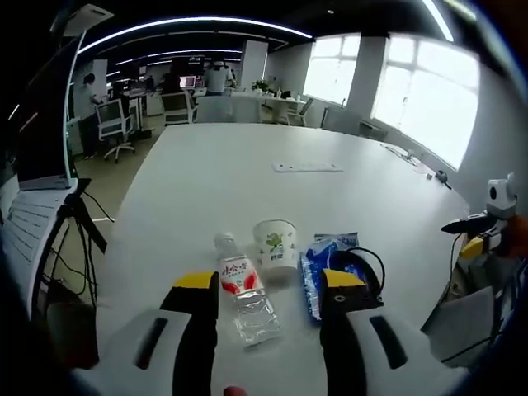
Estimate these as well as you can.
Input: Identify whichever of the flat white strip and the paper cup lies farther from the camera.
Output: Out of the flat white strip and the paper cup, the one further from the camera is the flat white strip.
Input: To grasp the paper cup, what opening width is needed? (Unit: m)
Output: Width-wise, the paper cup comes in at 0.065 m.
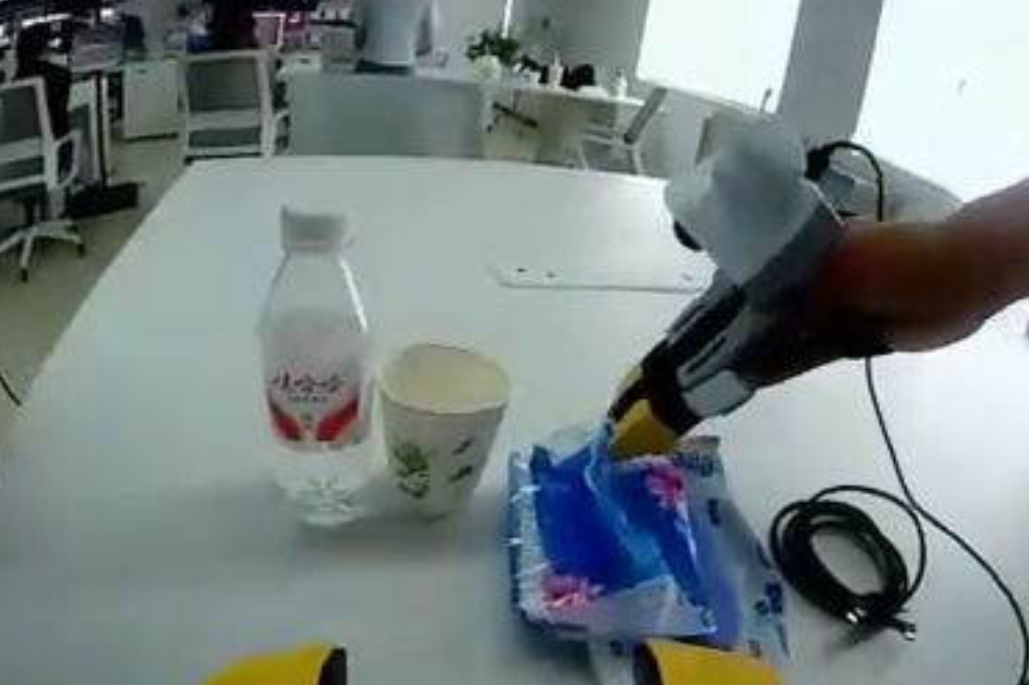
Input: Identify whichever of the white strip and the tissue pack lies farther from the camera.
Output: Out of the white strip and the tissue pack, the one further from the camera is the white strip.
Input: To grasp the cup, what opening width is needed? (Unit: m)
Output: Width-wise, the cup comes in at 0.060 m.
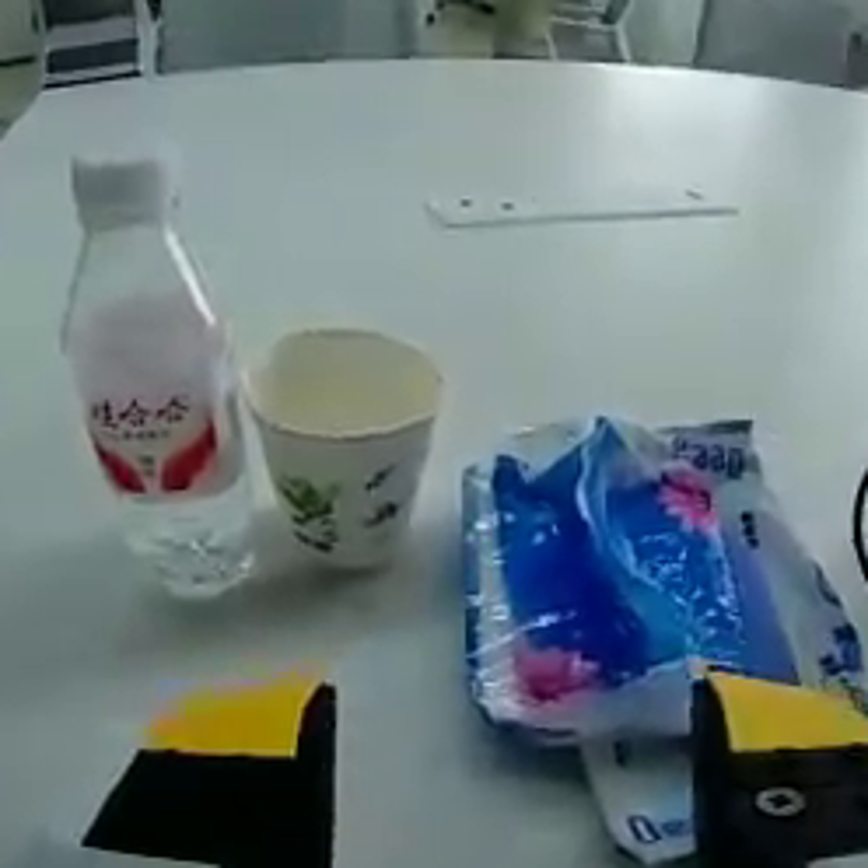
Input: Identify whichever of the paper cup and the white round table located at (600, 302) lies farther from the camera.
Output: Out of the paper cup and the white round table, the one further from the camera is the white round table.
